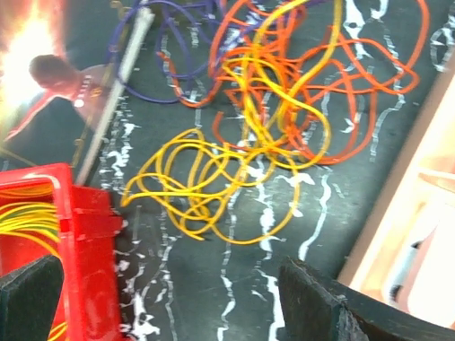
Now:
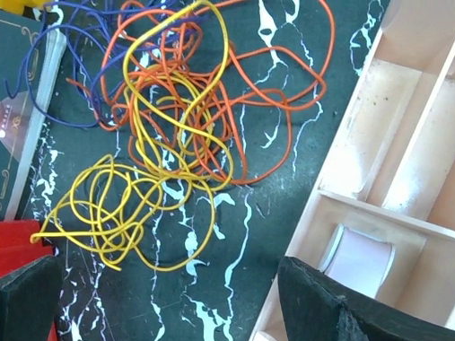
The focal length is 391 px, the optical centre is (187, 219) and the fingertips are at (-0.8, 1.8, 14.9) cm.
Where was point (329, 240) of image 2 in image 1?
[417, 217]
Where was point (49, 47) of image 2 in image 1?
[138, 22]
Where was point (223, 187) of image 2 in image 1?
[309, 165]
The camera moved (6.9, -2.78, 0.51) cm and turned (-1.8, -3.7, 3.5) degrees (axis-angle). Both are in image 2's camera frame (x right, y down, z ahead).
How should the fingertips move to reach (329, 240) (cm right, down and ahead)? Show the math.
In image 1: (417, 217)
Lens distortion: small
With the camera's turn undone = (417, 217) rotated by (1.8, 3.7, -3.5) degrees = (452, 189)
Shift in x = 452 - 329 = 123 px
Pixels from centre = 452 - 187 = 265 px
Depth = (focal length * move right - pixels from centre * move ahead) / shift = (391 * 6.9 - 265 * 0.51) / 123 = (2697.9 - 135.15) / 123 = 2562.75 / 123 = 20.8 cm
Right of the camera = (x - centre x) * depth / focal length = (329 - 187) * 20.8 / 391 = 7.6 cm
Down from the camera = (y - centre y) * depth / focal length = (240 - 219) * 20.8 / 391 = 1.1 cm
From the fingertips = (right, down, depth) - fingertips = (7.6, 1.1, 20.8) - (-0.8, 1.8, 14.9) = (8.4, -0.7, 5.9) cm
Between the fingers? no
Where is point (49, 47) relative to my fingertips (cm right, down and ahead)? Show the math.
In image 1: (138, 22)
Lens distortion: small
With the camera's turn undone = (138, 22) rotated by (1.8, 3.7, -3.5) degrees = (150, 10)
Shift in x = 150 - 49 = 101 px
Pixels from centre = 150 - 187 = -37 px
Depth = (focal length * move right - pixels from centre * move ahead) / shift = (391 * 6.9 - (-37) * 0.51) / 101 = (2697.9 - (-18.87)) / 101 = 2716.77 / 101 = 26.9 cm
Right of the camera: about -9.6 cm
Down from the camera: about -12.0 cm
From the fingertips = (right, down, depth) - fingertips = (-9.6, -12.0, 26.9) - (-0.8, 1.8, 14.9) = (-8.8, -13.8, 12.0) cm
Between the fingers? no
